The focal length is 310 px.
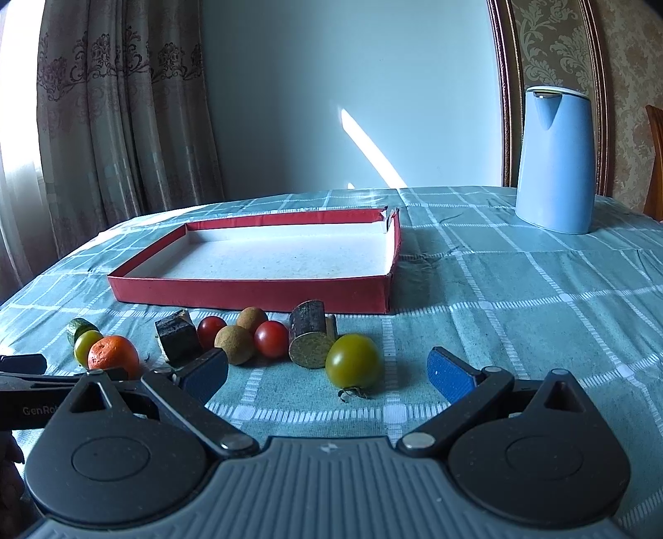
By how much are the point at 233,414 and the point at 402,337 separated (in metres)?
0.132

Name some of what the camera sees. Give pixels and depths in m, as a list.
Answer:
- blue kettle [555, 159]: 0.350 m
- empty red tray [257, 290]: 0.256 m

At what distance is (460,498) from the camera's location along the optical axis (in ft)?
0.127

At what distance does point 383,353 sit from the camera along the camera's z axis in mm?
210

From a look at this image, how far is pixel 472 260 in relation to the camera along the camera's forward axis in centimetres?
31.7

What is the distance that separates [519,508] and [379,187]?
3.930 ft

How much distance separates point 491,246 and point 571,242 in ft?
0.485

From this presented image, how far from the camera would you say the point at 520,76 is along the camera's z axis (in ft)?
2.251

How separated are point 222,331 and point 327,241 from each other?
8.67 inches

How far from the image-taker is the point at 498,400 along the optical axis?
0.071m

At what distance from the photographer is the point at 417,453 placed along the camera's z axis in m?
0.053

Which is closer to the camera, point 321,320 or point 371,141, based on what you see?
point 321,320

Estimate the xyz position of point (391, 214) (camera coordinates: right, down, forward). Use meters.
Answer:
(0.083, -0.081, 0.394)

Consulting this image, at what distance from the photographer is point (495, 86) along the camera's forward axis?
79.5 centimetres

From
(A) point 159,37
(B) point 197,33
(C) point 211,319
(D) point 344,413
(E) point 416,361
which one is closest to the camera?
(D) point 344,413

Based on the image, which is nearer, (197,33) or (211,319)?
(211,319)

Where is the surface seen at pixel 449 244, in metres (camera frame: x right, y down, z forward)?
(0.151, -0.041, 0.365)

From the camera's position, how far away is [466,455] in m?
0.049
